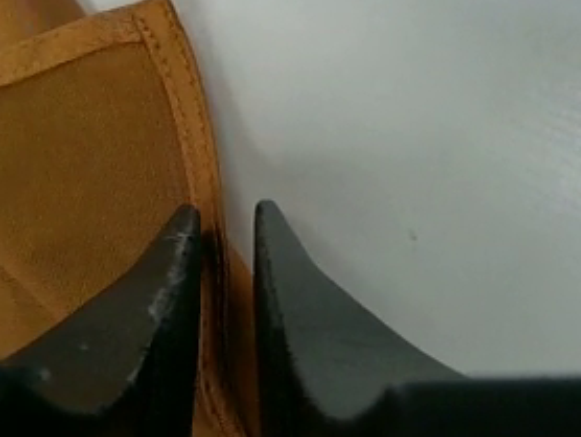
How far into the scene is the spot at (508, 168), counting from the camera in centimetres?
15.3 centimetres.
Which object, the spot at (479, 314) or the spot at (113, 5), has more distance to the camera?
The spot at (113, 5).
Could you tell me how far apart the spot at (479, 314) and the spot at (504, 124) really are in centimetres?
3.5 centimetres.
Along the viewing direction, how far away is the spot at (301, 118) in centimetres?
16.8 centimetres.
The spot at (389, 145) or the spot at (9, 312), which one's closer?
The spot at (389, 145).
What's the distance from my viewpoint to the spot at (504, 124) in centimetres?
15.4 centimetres.
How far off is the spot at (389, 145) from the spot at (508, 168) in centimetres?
2.3 centimetres.
